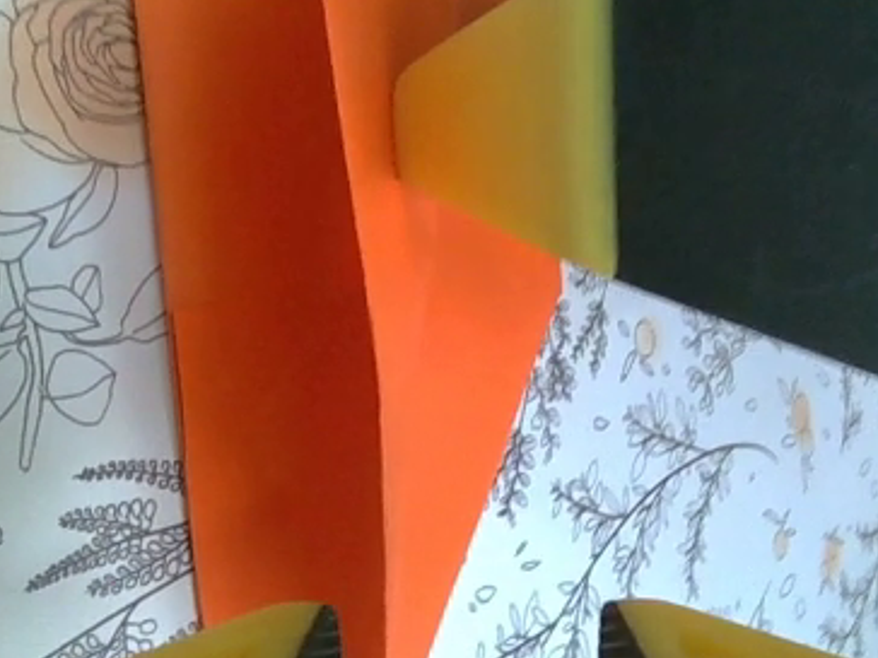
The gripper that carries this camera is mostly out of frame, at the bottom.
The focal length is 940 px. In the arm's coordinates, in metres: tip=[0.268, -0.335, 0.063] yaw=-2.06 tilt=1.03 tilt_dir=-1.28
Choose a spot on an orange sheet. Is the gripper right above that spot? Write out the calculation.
Orange sheet: at (355, 331)
Where the gripper would land: (195, 607)
Offset right in the image ≈ 0.025 m
Offset up in the image ≈ 0.040 m
Image right, in the arm's axes = (cos(yaw), sin(yaw)) = (cos(-2.06), sin(-2.06)) = (-0.470, -0.883)
Image up, in the arm's axes = (-sin(yaw), cos(yaw)) = (0.883, -0.470)
Move = offset right × image right + offset up × image up = 0.025 × (-0.470, -0.883) + 0.040 × (0.883, -0.470) = (0.024, -0.041) m
New position = tip + move = (0.268, -0.335) + (0.024, -0.041) = (0.292, -0.376) m
Distance to move = √(0.024² + (-0.041)²) = 0.048 m
Lined up (within 0.02 m)? 0.048 ≥ 0.02, so no
